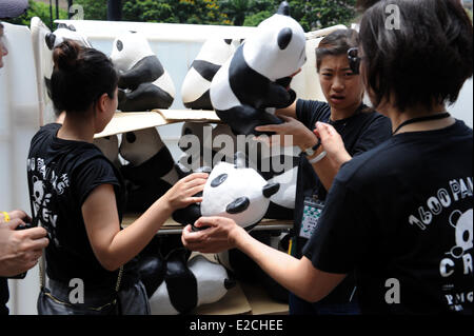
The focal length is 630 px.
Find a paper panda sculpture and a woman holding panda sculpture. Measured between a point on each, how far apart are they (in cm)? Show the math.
Paper panda sculpture: at (234, 195), depth ≈ 162.0 cm
Woman holding panda sculpture: at (315, 158), depth ≈ 171.3 cm
Offset in the image plane ≈ 24.2 cm
Depth offset = 171.3 − 162.0 = 9.3 cm
Distance = √(offset in the image plane² + depth offset²) = √(24.2² + 9.3²) = 25.9 cm
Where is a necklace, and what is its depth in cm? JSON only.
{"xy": [422, 119], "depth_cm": 129.6}
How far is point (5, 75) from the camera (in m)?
2.143
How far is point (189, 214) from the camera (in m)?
1.679
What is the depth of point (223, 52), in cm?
230.1
